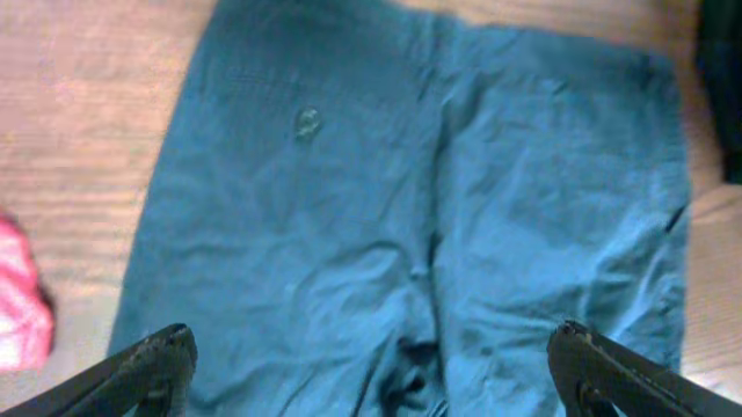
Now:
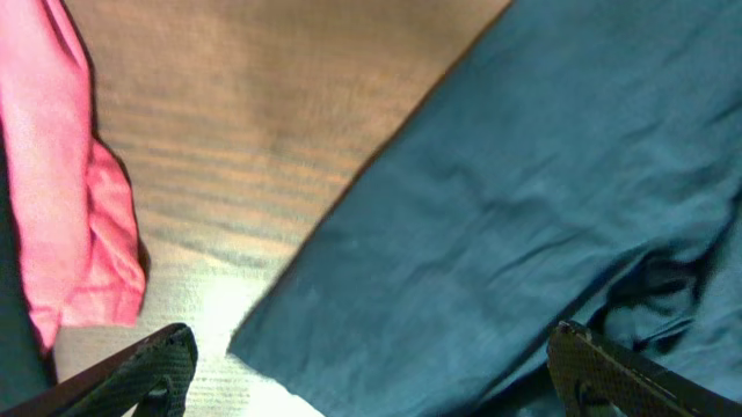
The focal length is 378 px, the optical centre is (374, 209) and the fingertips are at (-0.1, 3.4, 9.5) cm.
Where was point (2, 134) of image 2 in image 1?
out of view
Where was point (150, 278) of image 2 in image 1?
[57, 315]
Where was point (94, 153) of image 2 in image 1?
out of view
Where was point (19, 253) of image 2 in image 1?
out of view
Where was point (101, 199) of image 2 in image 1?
out of view
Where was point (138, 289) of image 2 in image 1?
[44, 325]
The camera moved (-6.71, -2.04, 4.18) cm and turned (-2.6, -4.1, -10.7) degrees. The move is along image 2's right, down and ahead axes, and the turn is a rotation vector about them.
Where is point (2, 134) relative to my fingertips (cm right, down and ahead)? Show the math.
Same point in image 1: out of view, so can't triangulate
Depth: about 18.4 cm
Right of the camera: about -18.3 cm
Down from the camera: about -3.7 cm
From the fingertips = (right, down, depth) - fingertips = (-18.3, -3.7, 18.4) - (-0.1, 3.4, 9.5) = (-18.2, -7.1, 8.9) cm
Would the fingertips close on that exact spot? no
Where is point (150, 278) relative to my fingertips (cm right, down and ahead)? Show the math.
Same point in image 1: (57, 315)
Lens distortion: small
With the camera's turn undone = (57, 315) rotated by (2.6, 4.1, 10.7) degrees = (91, 237)
Shift in x = 91 - 150 = -59 px
Pixels from centre = 91 - 374 = -283 px
Depth = (focal length * move right - pixels from centre * move ahead) / shift = (378 * (-6.71) - (-283) * 4.18) / (-59) = (-2536.38 - (-1182.94)) / (-59) = -1353.44 / (-59) = 22.9 cm
Right of the camera: about -13.8 cm
Down from the camera: about 4.3 cm
From the fingertips = (right, down, depth) - fingertips = (-13.8, 4.3, 22.9) - (-0.1, 3.4, 9.5) = (-13.7, 0.9, 13.4) cm
Would the fingertips close on that exact spot? no
